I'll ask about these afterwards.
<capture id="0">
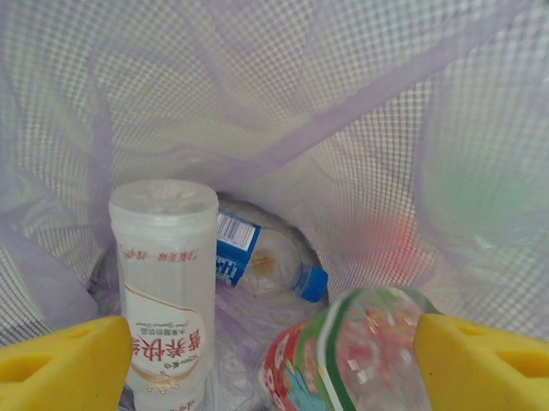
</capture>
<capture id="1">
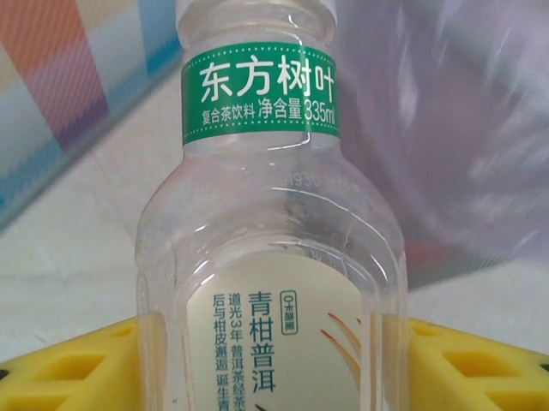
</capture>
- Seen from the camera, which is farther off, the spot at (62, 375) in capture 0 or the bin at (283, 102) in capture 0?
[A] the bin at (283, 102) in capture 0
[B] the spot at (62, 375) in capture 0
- A
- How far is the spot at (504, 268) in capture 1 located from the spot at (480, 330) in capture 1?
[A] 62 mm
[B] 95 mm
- B
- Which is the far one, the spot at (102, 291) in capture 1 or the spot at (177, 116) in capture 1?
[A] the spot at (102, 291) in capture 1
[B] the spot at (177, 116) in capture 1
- B
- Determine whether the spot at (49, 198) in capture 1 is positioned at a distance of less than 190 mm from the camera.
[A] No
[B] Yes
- A
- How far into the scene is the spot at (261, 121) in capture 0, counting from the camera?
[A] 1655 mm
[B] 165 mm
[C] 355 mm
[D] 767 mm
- B
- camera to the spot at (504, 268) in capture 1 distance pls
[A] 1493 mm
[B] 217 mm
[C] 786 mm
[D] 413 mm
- D
